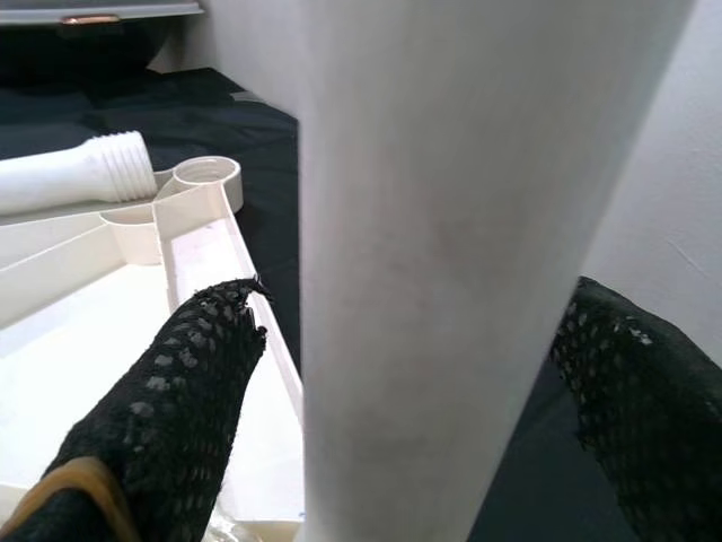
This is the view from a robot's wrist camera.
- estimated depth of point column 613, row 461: 7cm
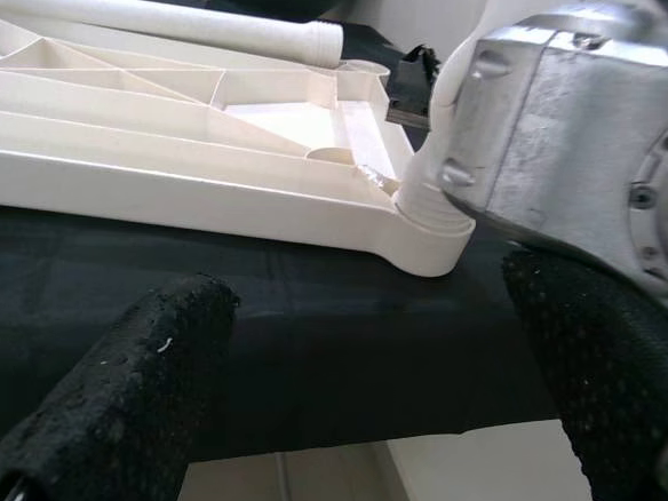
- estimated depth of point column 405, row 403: 27cm
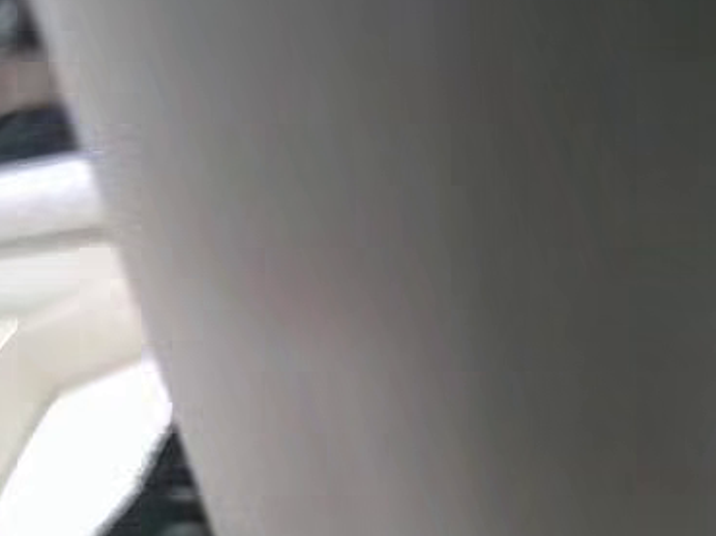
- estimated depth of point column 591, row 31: 4cm
